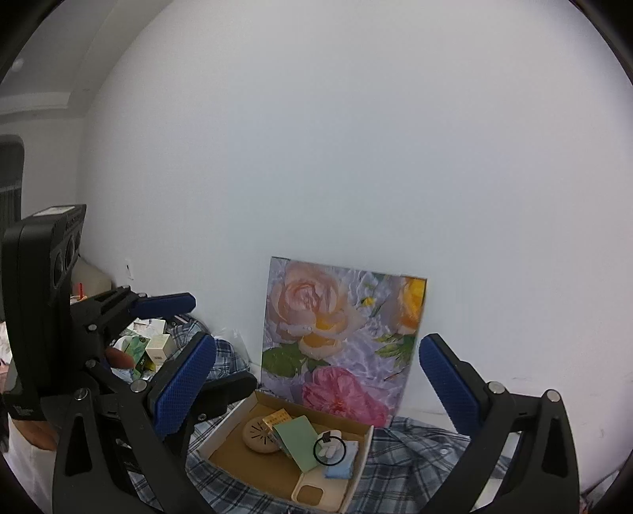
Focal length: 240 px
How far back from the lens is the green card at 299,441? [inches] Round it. 12 inches.
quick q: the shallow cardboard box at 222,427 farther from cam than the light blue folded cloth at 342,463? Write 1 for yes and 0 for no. 1
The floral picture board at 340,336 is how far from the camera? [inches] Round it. 16 inches.
